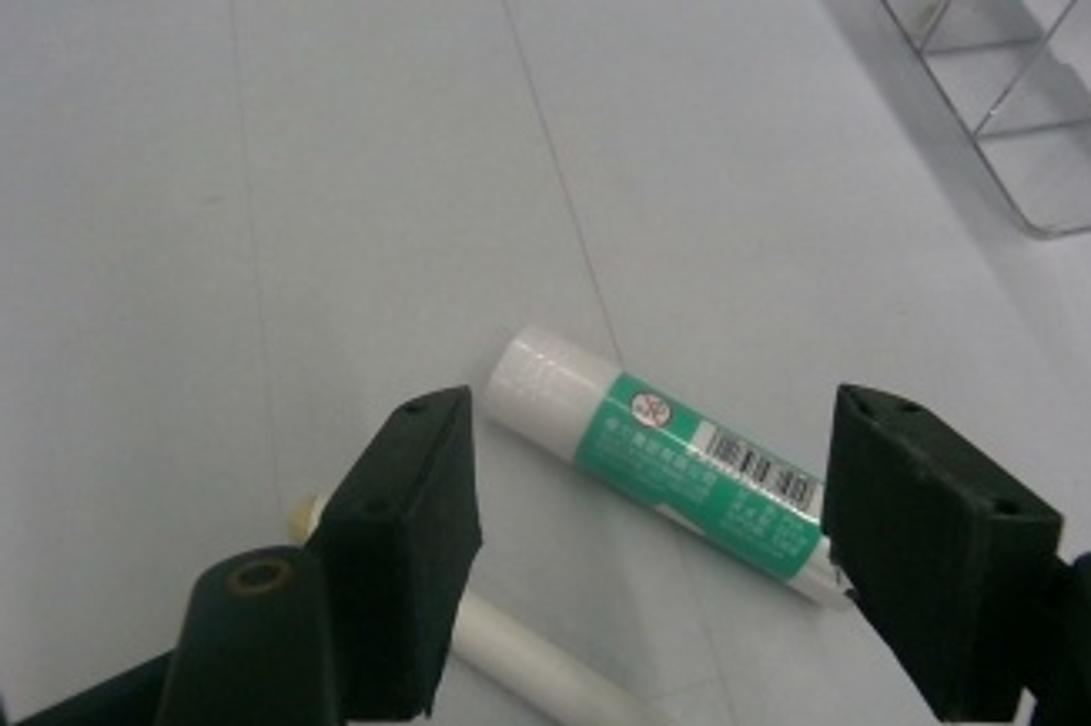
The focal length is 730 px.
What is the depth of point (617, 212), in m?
0.221
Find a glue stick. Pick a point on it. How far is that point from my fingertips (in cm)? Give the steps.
Where the fingertips would meet: pixel (645, 442), depth ~ 11.2 cm
Glue stick: pixel (670, 460), depth ~ 16.4 cm
Ahead = object depth - fingertip depth = 16.4 - 11.2 = 5.2 cm
Right of the fingertips ~ 1.0 cm
Down from the fingertips ~ 0.7 cm
Total distance = sqrt(ahead**2 + right**2 + down**2) = sqrt(5.2**2 + 1.0**2 + 0.7**2) = 5.3 cm
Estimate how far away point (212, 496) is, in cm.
17.5
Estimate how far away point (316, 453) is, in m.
0.182
